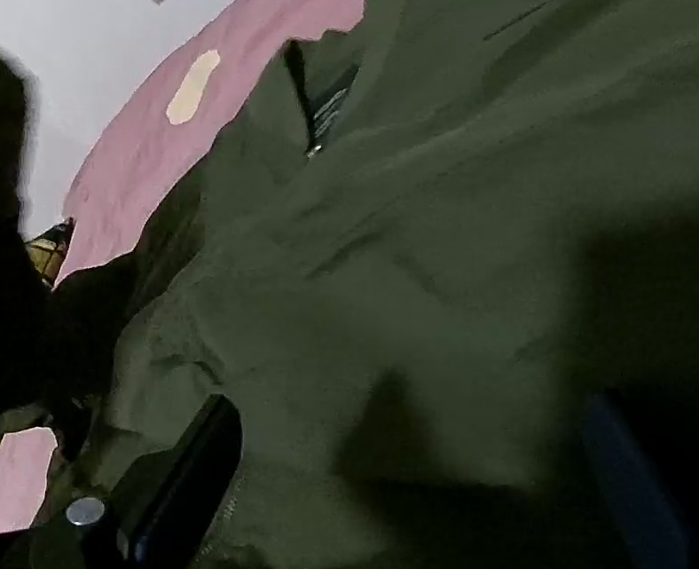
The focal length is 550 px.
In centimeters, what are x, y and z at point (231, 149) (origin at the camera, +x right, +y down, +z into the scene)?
(-8.4, -9.4, 37.3)

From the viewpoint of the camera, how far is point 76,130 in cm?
126.6

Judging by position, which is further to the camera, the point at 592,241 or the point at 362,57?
the point at 362,57

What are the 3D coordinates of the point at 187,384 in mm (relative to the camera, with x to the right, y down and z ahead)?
(-80, 50, 260)

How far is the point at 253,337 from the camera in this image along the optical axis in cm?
23.0

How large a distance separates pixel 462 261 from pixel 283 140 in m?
0.200

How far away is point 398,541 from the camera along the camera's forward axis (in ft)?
0.450

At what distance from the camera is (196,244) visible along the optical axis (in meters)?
0.343

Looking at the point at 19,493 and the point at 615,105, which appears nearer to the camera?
the point at 615,105

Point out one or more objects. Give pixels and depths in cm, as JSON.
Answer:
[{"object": "olive jacket", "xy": [592, 182], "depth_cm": 13.4}]

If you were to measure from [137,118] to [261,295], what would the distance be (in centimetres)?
66.6

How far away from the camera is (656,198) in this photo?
11.8 cm

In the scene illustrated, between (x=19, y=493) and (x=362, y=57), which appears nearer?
(x=362, y=57)

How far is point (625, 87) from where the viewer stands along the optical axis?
0.131 meters

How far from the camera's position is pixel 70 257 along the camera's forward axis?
30.23 inches

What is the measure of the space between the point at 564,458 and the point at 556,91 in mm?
106

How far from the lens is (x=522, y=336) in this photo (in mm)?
138

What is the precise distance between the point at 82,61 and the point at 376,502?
121.6 centimetres
